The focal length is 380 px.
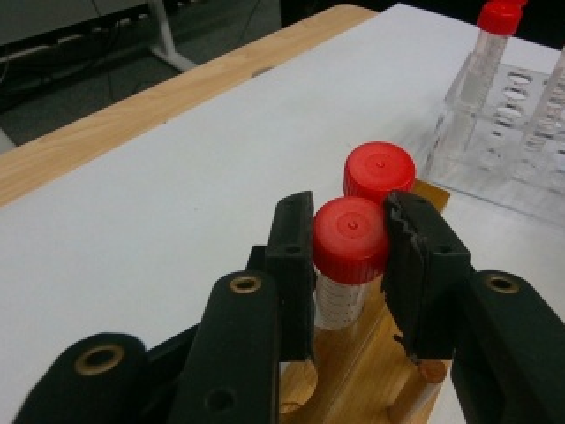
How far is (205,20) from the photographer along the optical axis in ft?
6.723

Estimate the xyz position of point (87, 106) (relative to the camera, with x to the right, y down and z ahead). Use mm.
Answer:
(-743, -402, 1529)

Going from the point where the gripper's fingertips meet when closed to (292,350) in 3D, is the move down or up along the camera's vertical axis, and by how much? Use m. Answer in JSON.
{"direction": "down", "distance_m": 0.021}

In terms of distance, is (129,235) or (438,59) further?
(438,59)

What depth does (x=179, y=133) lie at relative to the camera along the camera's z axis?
1.136ft

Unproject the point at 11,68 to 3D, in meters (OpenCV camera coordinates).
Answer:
(-1.166, -0.622, 1.751)

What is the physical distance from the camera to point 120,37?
1934mm

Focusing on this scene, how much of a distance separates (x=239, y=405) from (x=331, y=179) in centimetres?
26.1

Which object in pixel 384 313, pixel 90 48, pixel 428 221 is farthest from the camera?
pixel 90 48

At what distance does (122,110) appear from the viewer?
1.351 feet

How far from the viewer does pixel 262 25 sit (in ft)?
6.518

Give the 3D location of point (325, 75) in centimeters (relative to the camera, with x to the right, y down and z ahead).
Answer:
(4.7, -14.7, 40.9)

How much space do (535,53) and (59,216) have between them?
1.699ft

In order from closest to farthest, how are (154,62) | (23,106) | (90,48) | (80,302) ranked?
(80,302) → (23,106) → (154,62) → (90,48)

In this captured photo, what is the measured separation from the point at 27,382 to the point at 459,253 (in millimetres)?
227

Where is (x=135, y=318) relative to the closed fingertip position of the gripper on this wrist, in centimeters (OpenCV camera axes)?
(-10.3, 5.4, 11.4)

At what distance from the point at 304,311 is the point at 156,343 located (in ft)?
0.544

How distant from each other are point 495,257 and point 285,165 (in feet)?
0.555

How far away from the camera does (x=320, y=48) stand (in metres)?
0.451

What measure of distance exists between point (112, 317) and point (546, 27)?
1.016 meters

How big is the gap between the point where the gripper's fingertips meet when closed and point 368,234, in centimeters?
3.0

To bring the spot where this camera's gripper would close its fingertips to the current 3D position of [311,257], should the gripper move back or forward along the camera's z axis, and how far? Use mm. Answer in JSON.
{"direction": "back", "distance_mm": 26}

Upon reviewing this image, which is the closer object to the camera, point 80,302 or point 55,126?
point 80,302

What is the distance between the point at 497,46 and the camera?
0.210m

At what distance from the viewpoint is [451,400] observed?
0.185 m

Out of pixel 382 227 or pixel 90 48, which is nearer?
pixel 382 227

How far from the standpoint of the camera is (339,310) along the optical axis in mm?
98
